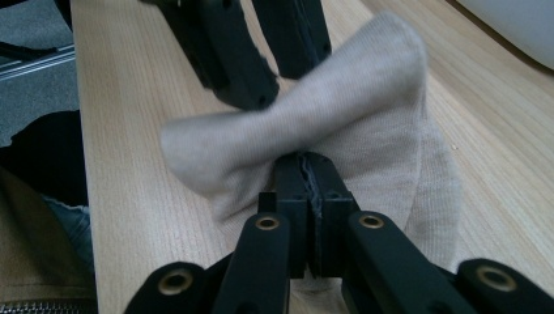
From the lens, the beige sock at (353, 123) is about 8 centimetres away.
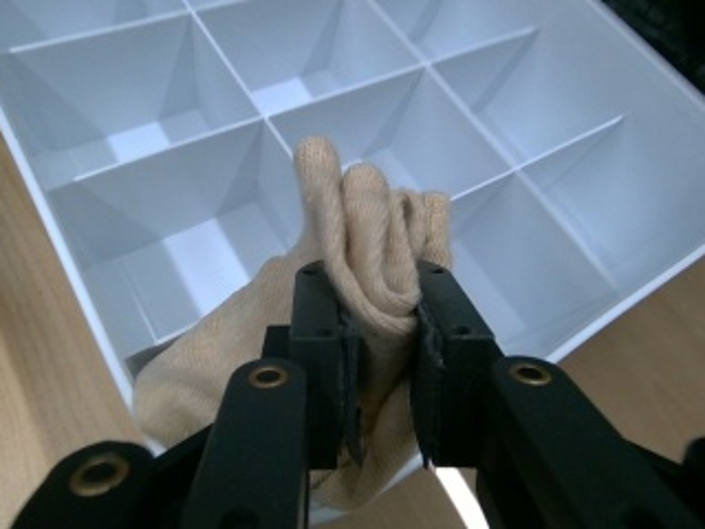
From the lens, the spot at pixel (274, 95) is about 25 centimetres away.
